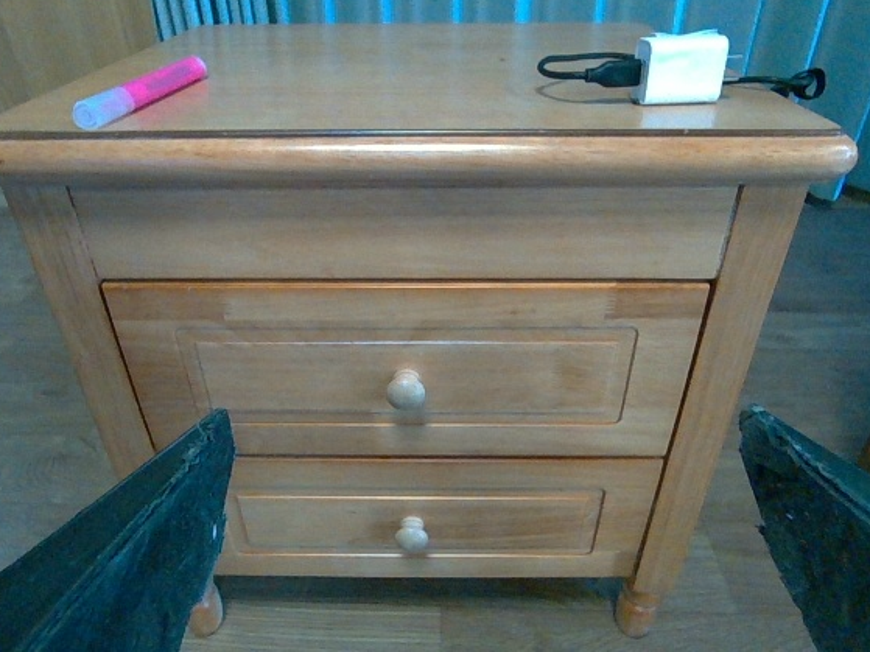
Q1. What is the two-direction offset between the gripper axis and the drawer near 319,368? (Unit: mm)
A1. The sideways and vertical offset from the gripper's axis to the drawer near 319,368 is 78 mm to the left and 179 mm down.

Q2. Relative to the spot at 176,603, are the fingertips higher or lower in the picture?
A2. In the picture, the fingertips appear higher than the spot at 176,603.

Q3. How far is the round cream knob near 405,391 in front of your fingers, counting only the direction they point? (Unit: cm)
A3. The fingertips would come level with the round cream knob near 405,391 after a forward move of 23.5 cm.

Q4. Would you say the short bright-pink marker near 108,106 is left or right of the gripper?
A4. To bring the tool in line with the short bright-pink marker near 108,106, nudge it left.

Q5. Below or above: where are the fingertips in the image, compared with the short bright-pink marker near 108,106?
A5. In the image, the fingertips are below the short bright-pink marker near 108,106.

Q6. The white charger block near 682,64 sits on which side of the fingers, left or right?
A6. Aligning the TCP with the white charger block near 682,64 requires a shift to the right.

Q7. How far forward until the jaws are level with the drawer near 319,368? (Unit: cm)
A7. To be level with the drawer near 319,368, the gripper must still advance 24.7 cm.

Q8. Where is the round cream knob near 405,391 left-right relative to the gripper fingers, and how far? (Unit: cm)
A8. The lateral move that lines the hand up with the round cream knob near 405,391 is 2.2 cm to the left.

